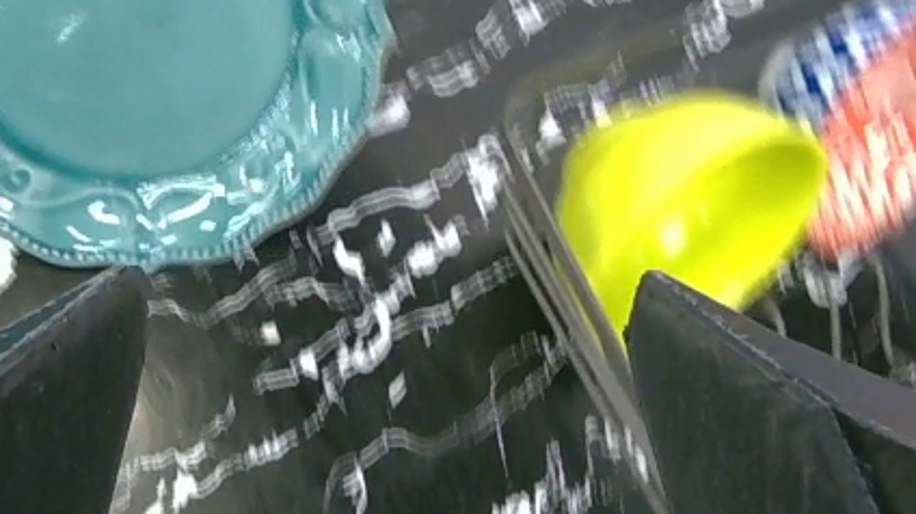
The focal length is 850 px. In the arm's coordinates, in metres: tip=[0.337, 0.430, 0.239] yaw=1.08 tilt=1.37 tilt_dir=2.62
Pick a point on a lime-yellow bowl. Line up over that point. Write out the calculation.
Lime-yellow bowl: at (642, 182)
Spot straight below the gripper: (316, 486)
Error right in the picture ≈ 0.099 m
Error up in the picture ≈ 0.079 m
Picture right, in the arm's axes = (cos(yaw), sin(yaw)) = (cos(1.08), sin(1.08)) = (0.471, 0.882)
Picture up, in the arm's axes = (-sin(yaw), cos(yaw)) = (-0.882, 0.471)
Move = error right * picture right + error up * picture up = 0.099 * (0.471, 0.882) + 0.079 * (-0.882, 0.471) = (-0.023, 0.125) m
Target = tip + move = (0.337, 0.430) + (-0.023, 0.125) = (0.314, 0.555) m
Length of the move = sqrt((-0.023)^2 + 0.125^2) = 0.127 m
Lined up already (within 0.02 m)? 0.127 >= 0.02, so no
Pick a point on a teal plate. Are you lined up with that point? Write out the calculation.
Teal plate: at (113, 29)
Spot straight below the gripper: (316, 486)
Error right in the picture ≈ -0.085 m
Error up in the picture ≈ 0.144 m
Picture right, in the arm's axes = (cos(yaw), sin(yaw)) = (cos(1.08), sin(1.08)) = (0.471, 0.882)
Picture up, in the arm's axes = (-sin(yaw), cos(yaw)) = (-0.882, 0.471)
Move = error right * picture right + error up * picture up = -0.085 * (0.471, 0.882) + 0.144 * (-0.882, 0.471) = (-0.167, -0.007) m
Target = tip + move = (0.337, 0.430) + (-0.167, -0.007) = (0.170, 0.423) m
Length of the move = sqrt((-0.167)^2 + (-0.007)^2) = 0.167 m
Lined up (within 0.02 m)? 0.167 >= 0.02, so no
